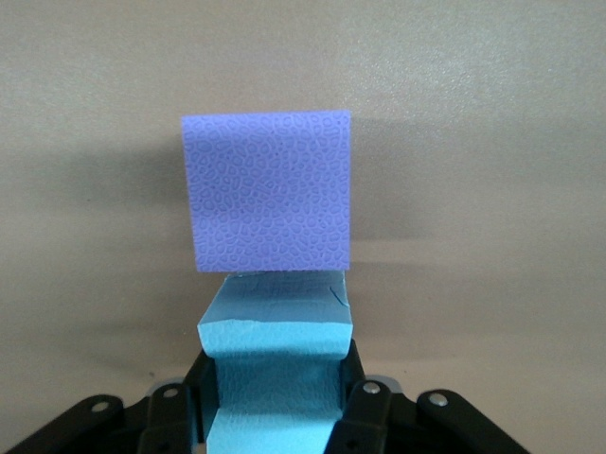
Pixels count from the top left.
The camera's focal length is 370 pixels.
[request] Let me know the depth of the purple block at (267,191). (Unit: mm)
[reply] Roughly 129 mm.
[request] how far away is the spot at (83,208) from the camera in this shot
(Unit: mm)
[reply] Roughly 196 mm.
[request] Taking depth into account, what's the distance between the spot at (62,351) and the purple block at (267,191) in mm?
[reply] Roughly 184 mm.
